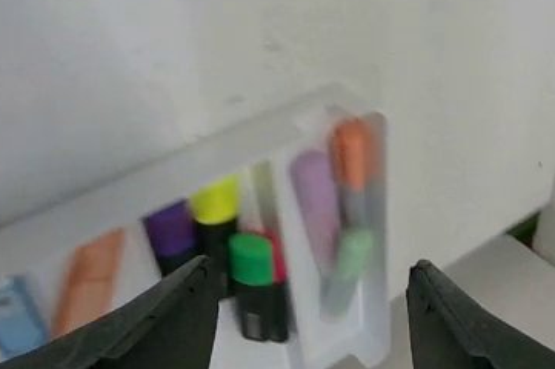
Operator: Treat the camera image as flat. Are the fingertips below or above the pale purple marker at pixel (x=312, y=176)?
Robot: Below
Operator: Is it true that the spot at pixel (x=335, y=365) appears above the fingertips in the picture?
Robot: No
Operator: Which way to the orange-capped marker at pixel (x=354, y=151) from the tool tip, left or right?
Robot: Right
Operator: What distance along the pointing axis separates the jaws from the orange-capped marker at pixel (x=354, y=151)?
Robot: Approx. 19.1 cm
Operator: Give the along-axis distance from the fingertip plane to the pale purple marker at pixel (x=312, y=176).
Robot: Approx. 17.8 cm
